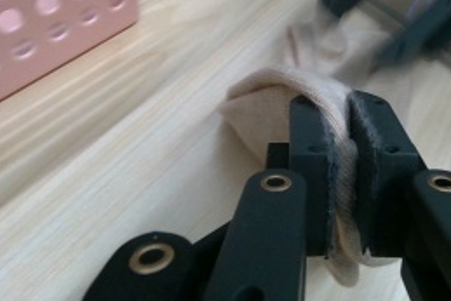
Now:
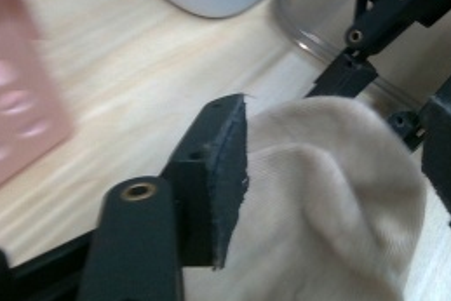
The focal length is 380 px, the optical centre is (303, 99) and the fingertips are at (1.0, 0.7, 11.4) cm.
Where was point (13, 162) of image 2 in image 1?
[101, 32]
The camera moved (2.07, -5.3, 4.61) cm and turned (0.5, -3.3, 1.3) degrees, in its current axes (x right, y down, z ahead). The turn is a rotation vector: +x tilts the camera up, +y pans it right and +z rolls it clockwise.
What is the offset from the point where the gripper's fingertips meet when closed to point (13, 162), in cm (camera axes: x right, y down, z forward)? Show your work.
Match in image 1: (101, 32)
Lens distortion: small
Without the rotation = (101, 32) rotated by (-0.5, 3.3, -1.3) degrees = (127, 41)
Shift in y = 41 - 162 = -121 px
Pixels from centre = 41 - 99 = -58 px
Depth = (focal length * move down - pixels from centre * move ahead) / shift = (380 * (-5.3) - (-58) * 4.61) / (-121) = (-2014 - (-267.38)) / (-121) = -1746.62 / (-121) = 14.4 cm
Right of the camera = (x - centre x) * depth / focal length = (13 - 303) * 14.4 / 380 = -11.0 cm
Down from the camera = (y - centre y) * depth / focal length = (162 - 99) * 14.4 / 380 = 2.4 cm
Offset = (right, down, depth) - fingertips = (-11.0, 2.4, 14.4) - (1.0, 0.7, 11.4) = (-12.0, 1.7, 3.0) cm
If I closed now, would that point be between the fingertips? no
